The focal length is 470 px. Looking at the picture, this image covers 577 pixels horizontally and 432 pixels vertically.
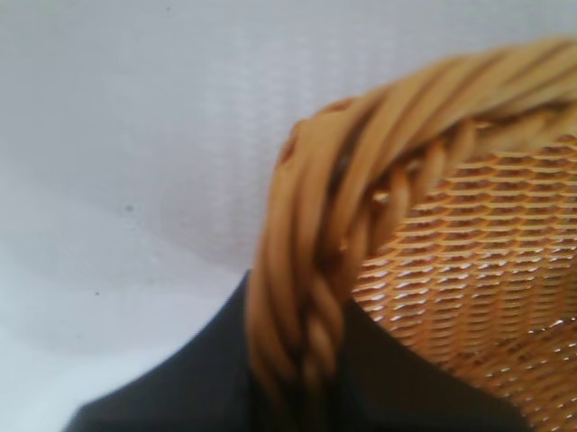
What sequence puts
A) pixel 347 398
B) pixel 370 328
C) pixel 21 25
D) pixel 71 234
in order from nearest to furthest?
pixel 347 398
pixel 370 328
pixel 21 25
pixel 71 234

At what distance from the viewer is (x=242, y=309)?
95 mm

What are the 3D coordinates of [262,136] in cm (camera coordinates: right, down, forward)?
(-1.3, -2.9, 19.8)

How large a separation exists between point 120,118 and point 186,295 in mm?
85

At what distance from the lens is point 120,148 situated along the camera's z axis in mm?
183

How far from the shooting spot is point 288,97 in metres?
0.20

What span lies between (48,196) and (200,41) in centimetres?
8.4

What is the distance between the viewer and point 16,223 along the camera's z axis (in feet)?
0.59

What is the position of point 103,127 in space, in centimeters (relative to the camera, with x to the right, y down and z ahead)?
(-7.2, -2.9, 17.8)

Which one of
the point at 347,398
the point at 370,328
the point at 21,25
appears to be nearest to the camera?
the point at 347,398

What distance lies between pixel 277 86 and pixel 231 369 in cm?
14.1

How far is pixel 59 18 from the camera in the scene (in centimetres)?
16.0

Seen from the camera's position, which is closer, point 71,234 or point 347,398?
point 347,398

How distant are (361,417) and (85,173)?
15.8 cm

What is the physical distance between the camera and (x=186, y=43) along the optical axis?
0.18 metres

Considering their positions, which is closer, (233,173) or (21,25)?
(21,25)

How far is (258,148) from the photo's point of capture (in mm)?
200

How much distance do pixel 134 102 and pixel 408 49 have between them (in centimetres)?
11.7

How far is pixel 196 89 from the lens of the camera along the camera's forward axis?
7.20 inches

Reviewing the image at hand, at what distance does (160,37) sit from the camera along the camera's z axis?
0.565ft

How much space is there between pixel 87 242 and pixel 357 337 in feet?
0.48

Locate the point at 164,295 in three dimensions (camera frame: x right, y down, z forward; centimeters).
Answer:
(-5.9, 4.2, 21.2)
